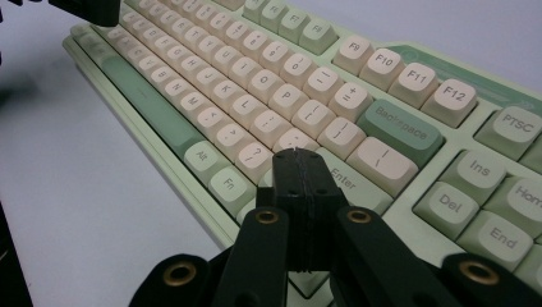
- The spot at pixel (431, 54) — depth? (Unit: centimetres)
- approximately 15.3 cm
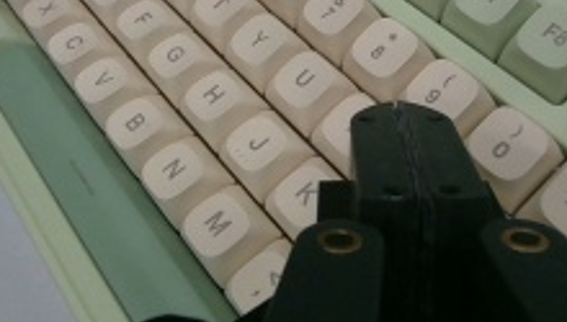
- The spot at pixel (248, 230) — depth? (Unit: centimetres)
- approximately 12.6 cm
